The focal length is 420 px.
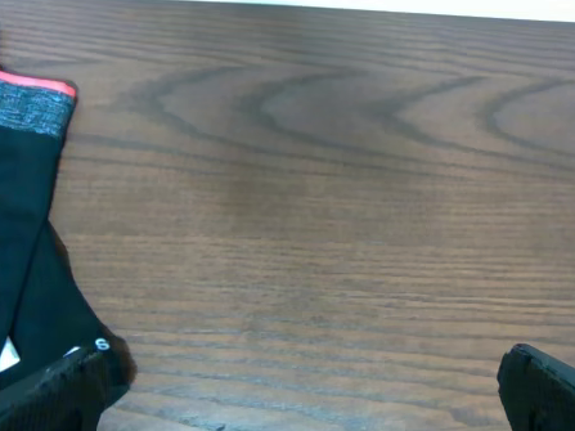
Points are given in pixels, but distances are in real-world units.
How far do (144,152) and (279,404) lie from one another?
0.217m

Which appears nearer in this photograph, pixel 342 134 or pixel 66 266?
pixel 66 266

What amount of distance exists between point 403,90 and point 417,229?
0.409ft

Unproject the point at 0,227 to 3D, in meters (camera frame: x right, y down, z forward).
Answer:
(-0.201, 0.008, 0.299)

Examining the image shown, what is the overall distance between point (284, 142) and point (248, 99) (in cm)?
4.8

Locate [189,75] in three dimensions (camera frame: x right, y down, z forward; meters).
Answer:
(-0.082, -0.118, 0.356)

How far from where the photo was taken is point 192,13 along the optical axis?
37.1cm

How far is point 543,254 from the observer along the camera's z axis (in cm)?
33.2

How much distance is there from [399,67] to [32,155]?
30.6cm

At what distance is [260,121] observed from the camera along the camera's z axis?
34.9cm

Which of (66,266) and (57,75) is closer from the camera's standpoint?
(66,266)

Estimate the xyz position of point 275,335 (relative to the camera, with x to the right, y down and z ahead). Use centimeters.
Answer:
(-0.8, 8.8, 30.6)

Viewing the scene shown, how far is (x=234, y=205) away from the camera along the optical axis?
1.082 feet

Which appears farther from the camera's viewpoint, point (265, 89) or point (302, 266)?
point (265, 89)

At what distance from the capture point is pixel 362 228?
1.082ft

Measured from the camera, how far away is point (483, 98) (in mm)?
365

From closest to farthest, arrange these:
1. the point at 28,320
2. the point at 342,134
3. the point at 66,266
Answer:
1. the point at 28,320
2. the point at 66,266
3. the point at 342,134

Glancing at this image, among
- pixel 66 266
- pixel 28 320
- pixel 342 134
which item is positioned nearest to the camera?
pixel 28 320

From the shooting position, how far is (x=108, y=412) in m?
0.288

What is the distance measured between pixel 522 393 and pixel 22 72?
0.405 meters

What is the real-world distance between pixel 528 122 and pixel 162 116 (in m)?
0.315

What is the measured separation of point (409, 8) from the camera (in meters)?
0.380

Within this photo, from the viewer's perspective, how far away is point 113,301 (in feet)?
1.008
